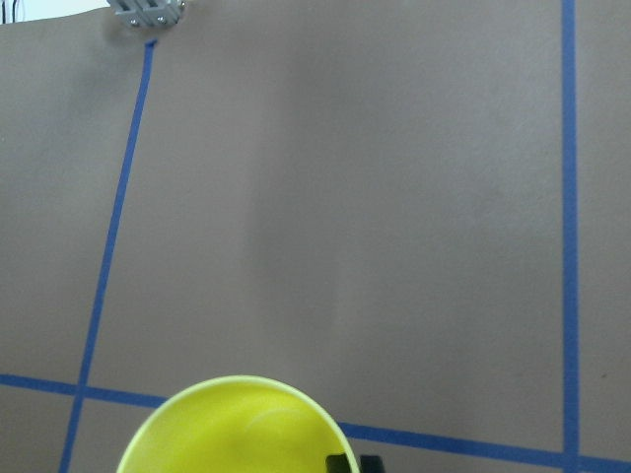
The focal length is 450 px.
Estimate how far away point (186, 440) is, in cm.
19.0
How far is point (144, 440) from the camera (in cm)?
17.3
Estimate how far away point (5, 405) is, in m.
0.406
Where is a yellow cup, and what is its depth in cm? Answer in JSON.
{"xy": [231, 424], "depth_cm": 20.2}
